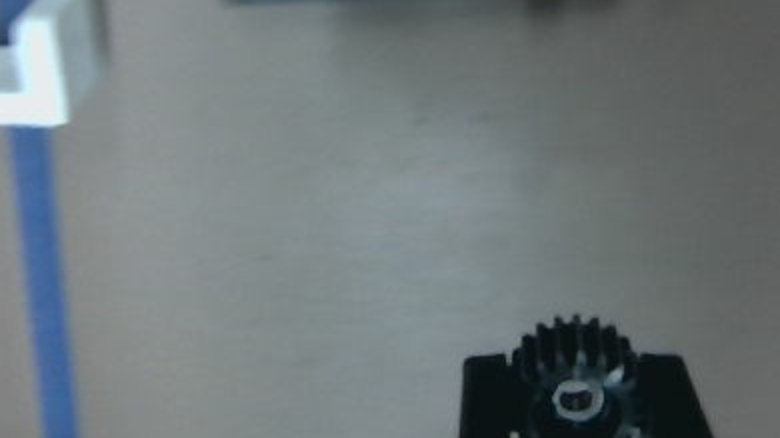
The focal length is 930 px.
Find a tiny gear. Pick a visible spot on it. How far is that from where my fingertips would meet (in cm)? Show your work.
Where the fingertips would meet: at (573, 414), depth ≈ 16.0 cm
Tiny gear: at (573, 367), depth ≈ 14.6 cm
Forward = object depth − fingertip depth = 14.6 − 16.0 = -1.4 cm
Right of the fingertips ≈ -0.1 cm
Down from the fingertips ≈ -1.2 cm
Distance = √(forward² + right² + down²) = √((-1.4)² + (-0.1)² + (-1.2)²) = 1.8 cm
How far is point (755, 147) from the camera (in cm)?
23.1
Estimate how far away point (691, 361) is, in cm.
25.2
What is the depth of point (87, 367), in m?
0.250
